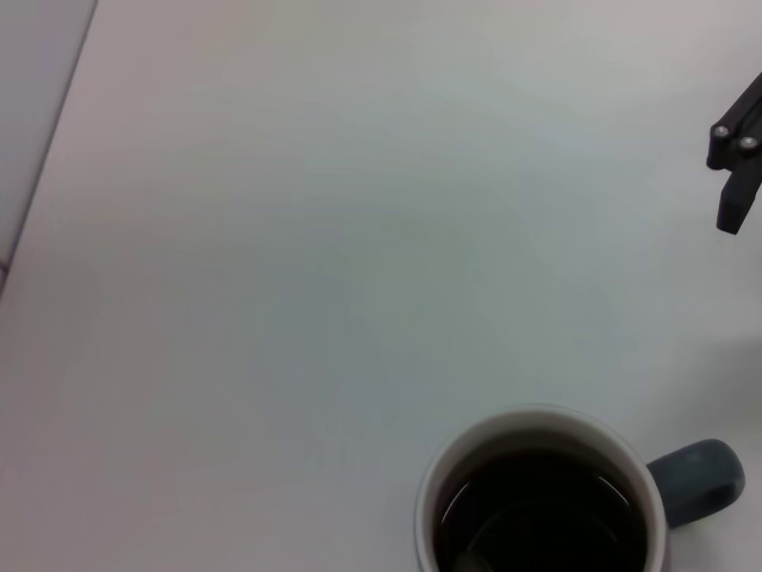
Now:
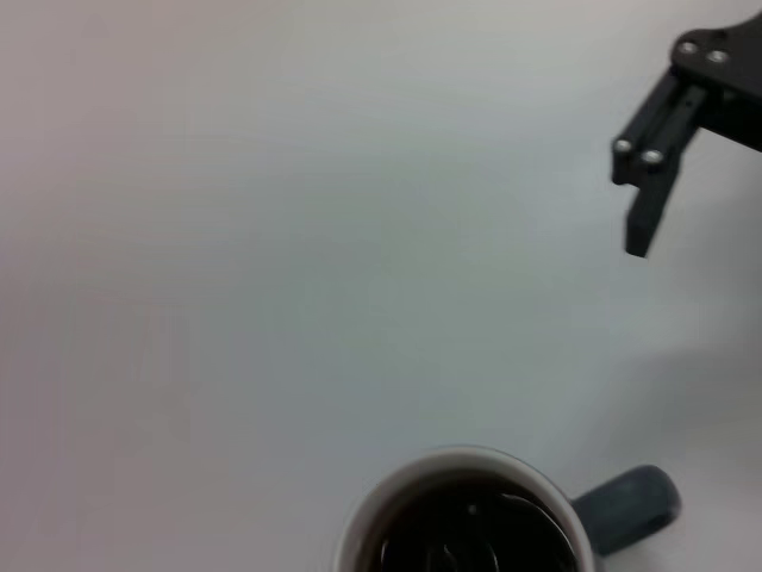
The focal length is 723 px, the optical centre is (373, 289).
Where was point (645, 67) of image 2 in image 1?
[726, 84]
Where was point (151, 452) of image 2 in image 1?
[233, 404]
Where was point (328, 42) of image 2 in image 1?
[419, 42]
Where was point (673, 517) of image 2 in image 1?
[734, 495]
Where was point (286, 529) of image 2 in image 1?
[356, 484]
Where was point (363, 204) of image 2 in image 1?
[445, 193]
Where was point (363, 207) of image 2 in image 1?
[444, 197]
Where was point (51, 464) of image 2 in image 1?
[140, 408]
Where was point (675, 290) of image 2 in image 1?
[744, 293]
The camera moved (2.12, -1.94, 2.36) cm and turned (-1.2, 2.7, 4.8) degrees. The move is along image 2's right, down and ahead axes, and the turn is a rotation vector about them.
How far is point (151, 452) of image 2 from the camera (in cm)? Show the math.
In image 1: (233, 404)
Lens distortion: small
With the camera's turn undone = (233, 404) rotated by (1.2, -2.7, -4.8) degrees = (207, 402)
Disparity in x = 207 - 151 = 56 px
Pixels from centre = 207 - 373 = -166 px
Depth = (focal length * move right - pixels from centre * move ahead) / disparity = (723 * 2.12 - (-166) * 2.36) / 56 = (1532.76 - (-391.76)) / 56 = 1924.52 / 56 = 34.4 cm
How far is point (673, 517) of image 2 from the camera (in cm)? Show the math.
In image 1: (734, 495)
Lens distortion: small
With the camera's turn undone = (734, 495) rotated by (1.2, -2.7, -4.8) degrees = (705, 446)
Disparity in y = 446 - 517 = -71 px
Pixels from centre = 446 - 289 = 157 px
Depth = (focal length * move down - pixels from centre * move ahead) / disparity = (723 * (-1.94) - 157 * 2.36) / (-71) = (-1402.62 - 370.52) / (-71) = -1773.14 / (-71) = 25.0 cm
